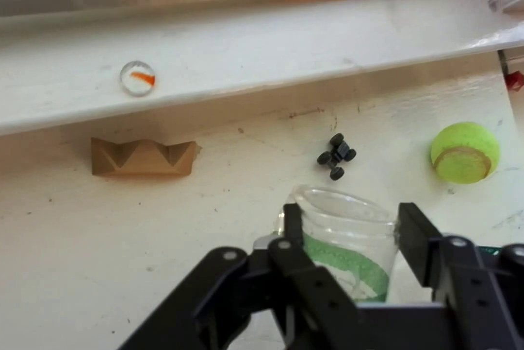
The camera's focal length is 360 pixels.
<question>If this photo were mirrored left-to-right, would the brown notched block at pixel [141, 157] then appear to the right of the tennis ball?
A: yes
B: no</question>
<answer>A: yes</answer>
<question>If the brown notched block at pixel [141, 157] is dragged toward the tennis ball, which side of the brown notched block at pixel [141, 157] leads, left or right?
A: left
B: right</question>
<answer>B: right</answer>
